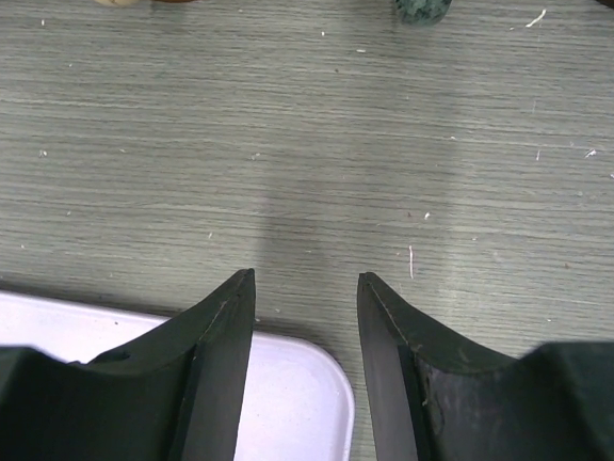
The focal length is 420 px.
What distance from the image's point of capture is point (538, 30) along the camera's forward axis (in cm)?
20.6

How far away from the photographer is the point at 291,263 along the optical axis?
0.721 ft

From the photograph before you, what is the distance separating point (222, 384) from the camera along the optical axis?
94 millimetres

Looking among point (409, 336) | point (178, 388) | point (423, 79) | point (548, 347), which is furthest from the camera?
point (423, 79)

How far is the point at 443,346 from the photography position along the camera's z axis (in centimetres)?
7.8

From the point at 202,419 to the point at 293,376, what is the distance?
0.147m

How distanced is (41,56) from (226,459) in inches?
9.19

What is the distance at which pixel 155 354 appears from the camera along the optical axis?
7.5 centimetres

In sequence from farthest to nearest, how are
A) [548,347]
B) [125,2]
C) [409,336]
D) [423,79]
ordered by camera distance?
1. [423,79]
2. [125,2]
3. [409,336]
4. [548,347]

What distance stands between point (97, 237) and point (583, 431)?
0.783 feet

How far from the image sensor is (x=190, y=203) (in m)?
0.223

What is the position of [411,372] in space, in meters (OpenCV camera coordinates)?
(0.017, 0.023, 0.068)

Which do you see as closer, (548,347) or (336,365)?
(548,347)

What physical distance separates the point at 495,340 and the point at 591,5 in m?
0.174

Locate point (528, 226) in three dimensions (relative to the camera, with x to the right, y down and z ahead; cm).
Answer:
(11.2, -0.2, 21.0)

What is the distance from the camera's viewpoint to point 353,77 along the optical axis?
0.703 feet

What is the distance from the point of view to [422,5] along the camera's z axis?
147 millimetres

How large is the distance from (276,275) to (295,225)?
0.092 feet

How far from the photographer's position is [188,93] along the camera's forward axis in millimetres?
221

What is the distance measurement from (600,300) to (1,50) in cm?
34.4

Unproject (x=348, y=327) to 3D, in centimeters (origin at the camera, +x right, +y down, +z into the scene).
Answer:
(2.1, 5.0, 21.8)

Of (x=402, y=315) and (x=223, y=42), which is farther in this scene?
(x=223, y=42)

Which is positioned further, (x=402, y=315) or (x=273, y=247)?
(x=273, y=247)
